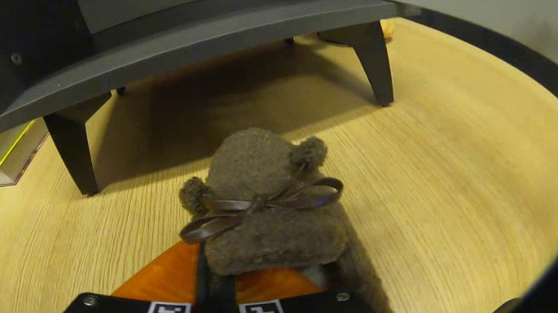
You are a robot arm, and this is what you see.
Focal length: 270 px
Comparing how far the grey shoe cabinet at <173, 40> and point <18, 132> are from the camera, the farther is point <18, 132>.
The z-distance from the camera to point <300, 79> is 33 cm.
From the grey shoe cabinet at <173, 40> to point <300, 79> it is 20 cm.
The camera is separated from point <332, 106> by 28 cm.
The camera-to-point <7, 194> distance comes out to 21 cm.
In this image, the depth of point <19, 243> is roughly 16 cm.
